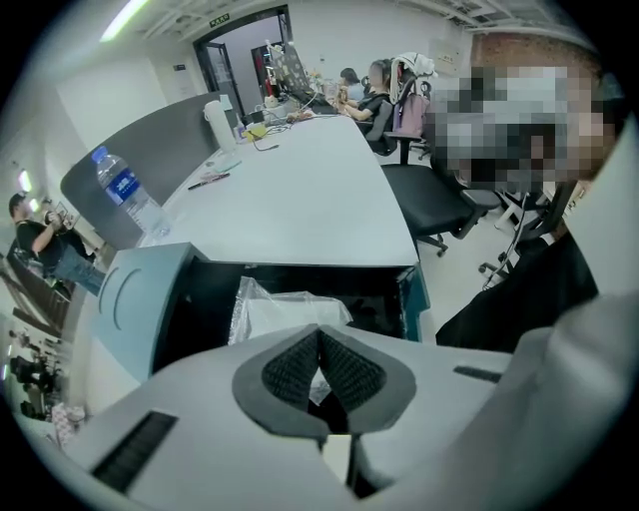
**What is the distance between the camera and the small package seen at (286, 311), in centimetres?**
Its depth is about 13.8 centimetres.

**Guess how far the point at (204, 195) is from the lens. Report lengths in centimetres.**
It's about 31.4 centimetres away.

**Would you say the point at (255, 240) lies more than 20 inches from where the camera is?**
no

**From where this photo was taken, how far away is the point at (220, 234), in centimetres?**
23.3 centimetres, roughly.

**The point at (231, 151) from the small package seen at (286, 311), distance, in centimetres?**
Estimated: 64.3 centimetres.

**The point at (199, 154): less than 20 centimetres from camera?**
no

